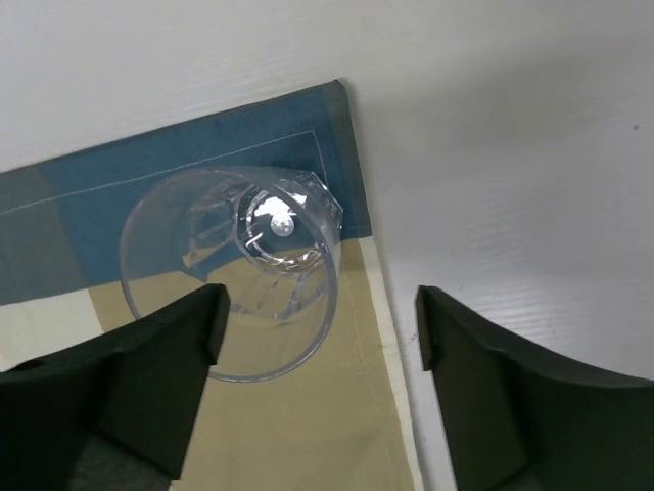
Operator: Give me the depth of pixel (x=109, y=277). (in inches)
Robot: 9.8
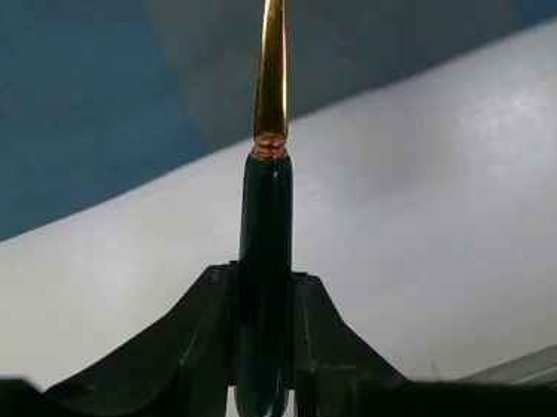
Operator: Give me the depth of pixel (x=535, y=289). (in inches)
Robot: 12.1
